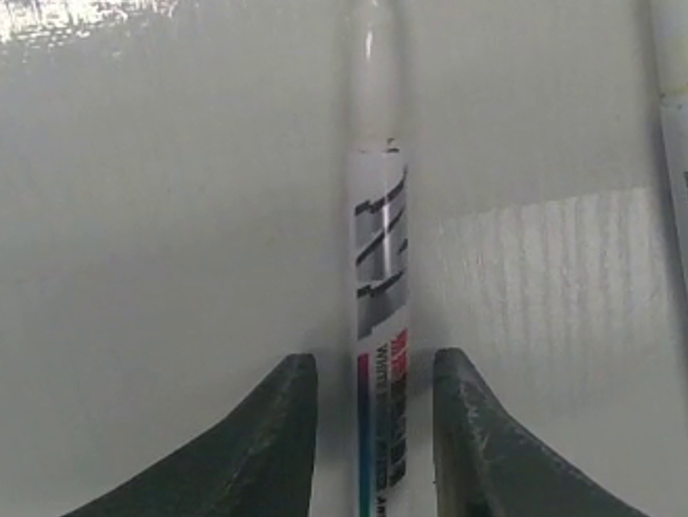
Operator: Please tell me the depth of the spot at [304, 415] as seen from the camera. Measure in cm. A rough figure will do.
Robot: About 12 cm.
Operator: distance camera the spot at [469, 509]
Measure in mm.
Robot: About 81 mm.
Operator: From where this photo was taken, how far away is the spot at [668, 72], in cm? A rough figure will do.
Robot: About 13 cm.
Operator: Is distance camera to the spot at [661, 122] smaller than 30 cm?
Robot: Yes.
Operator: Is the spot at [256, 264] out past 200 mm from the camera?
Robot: No.
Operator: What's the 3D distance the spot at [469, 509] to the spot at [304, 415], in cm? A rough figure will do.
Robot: About 5 cm.
